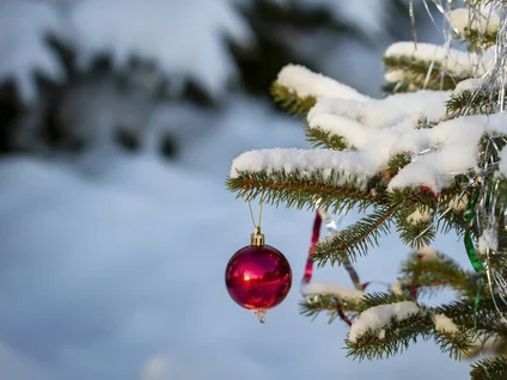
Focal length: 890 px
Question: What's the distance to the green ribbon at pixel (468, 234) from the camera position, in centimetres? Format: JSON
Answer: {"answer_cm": 77.0}

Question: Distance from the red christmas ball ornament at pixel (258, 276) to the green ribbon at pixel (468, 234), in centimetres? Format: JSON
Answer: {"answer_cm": 20.1}

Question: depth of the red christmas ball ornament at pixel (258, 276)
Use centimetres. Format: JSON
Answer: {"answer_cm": 83.1}

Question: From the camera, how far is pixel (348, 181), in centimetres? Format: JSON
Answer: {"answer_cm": 78.6}

